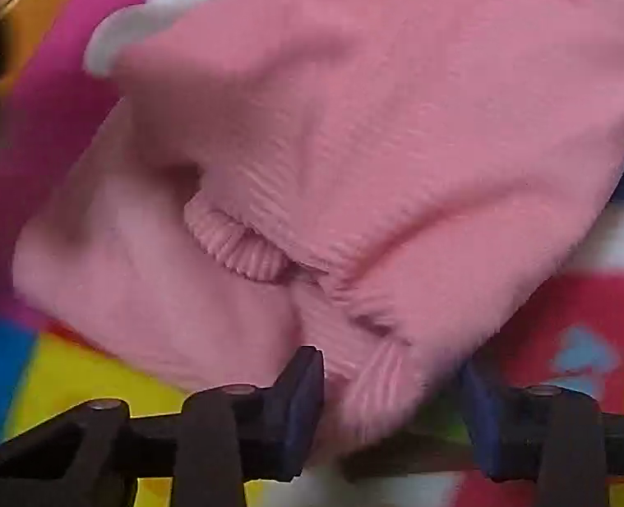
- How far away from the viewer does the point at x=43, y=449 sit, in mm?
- approximately 81 millimeters
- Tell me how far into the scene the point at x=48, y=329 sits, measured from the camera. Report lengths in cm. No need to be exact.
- approximately 21 centimeters
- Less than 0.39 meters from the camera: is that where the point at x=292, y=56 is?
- yep
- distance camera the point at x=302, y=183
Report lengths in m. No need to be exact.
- approximately 0.18 meters
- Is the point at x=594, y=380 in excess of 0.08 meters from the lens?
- yep
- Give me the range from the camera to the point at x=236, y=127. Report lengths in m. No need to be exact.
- approximately 0.19 meters
